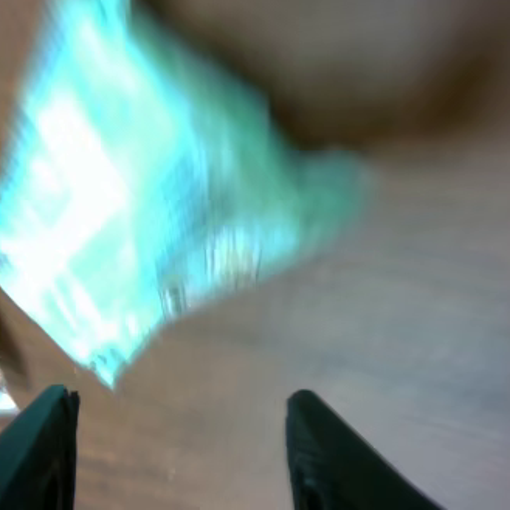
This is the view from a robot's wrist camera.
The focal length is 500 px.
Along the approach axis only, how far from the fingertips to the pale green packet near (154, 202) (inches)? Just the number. 1.5
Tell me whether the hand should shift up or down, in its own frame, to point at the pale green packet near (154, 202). up
